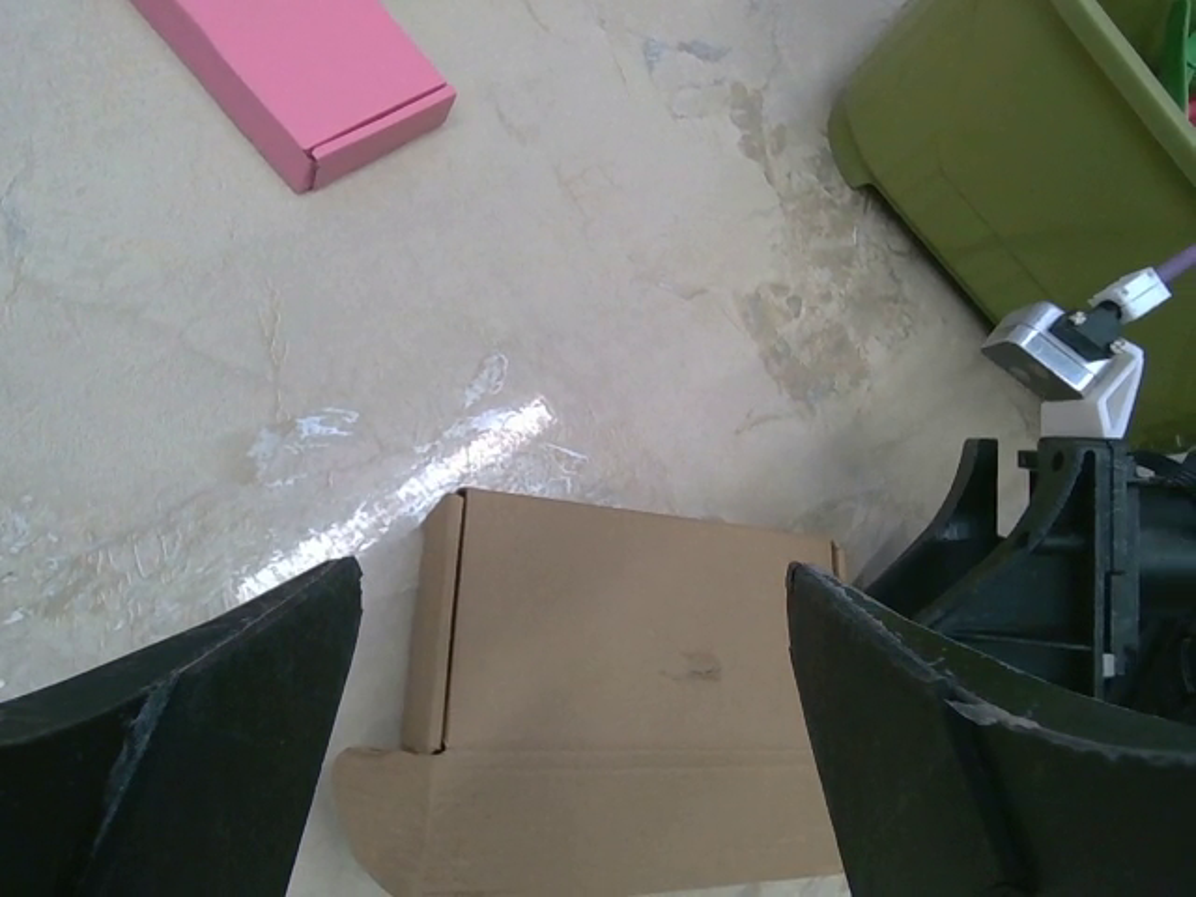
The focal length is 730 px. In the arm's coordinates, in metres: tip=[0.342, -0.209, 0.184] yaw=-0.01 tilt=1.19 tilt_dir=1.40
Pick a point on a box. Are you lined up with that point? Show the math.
Box: pixel (604, 733)
Going straight down, the gripper lands at: (452, 624)
Offset right in the image: about 0.058 m
Offset up in the image: about -0.036 m
Image right, in the arm's axes = (cos(yaw), sin(yaw)) = (cos(-0.01), sin(-0.01)) = (1.000, -0.010)
Image up, in the arm's axes = (-sin(yaw), cos(yaw)) = (0.010, 1.000)
Move = offset right * image right + offset up * image up = 0.058 * (1.000, -0.010) + (-0.036) * (0.010, 1.000) = (0.058, -0.037) m
Target = tip + move = (0.342, -0.209) + (0.058, -0.037) = (0.400, -0.246) m
Distance to move = sqrt(0.058^2 + (-0.037)^2) = 0.069 m
Lined up (within 0.02 m)? 0.069 >= 0.02, so no
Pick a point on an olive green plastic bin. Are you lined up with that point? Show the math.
Olive green plastic bin: pixel (1015, 129)
Going straight down, the gripper lands at: (452, 624)
Offset right in the image: about 0.271 m
Offset up in the image: about 0.263 m
Image right, in the arm's axes = (cos(yaw), sin(yaw)) = (cos(-0.01), sin(-0.01)) = (1.000, -0.010)
Image up, in the arm's axes = (-sin(yaw), cos(yaw)) = (0.010, 1.000)
Move = offset right * image right + offset up * image up = 0.271 * (1.000, -0.010) + 0.263 * (0.010, 1.000) = (0.274, 0.260) m
Target = tip + move = (0.342, -0.209) + (0.274, 0.260) = (0.616, 0.051) m
Distance to move = sqrt(0.274^2 + 0.260^2) = 0.378 m
Lined up (within 0.02 m)? 0.378 >= 0.02, so no
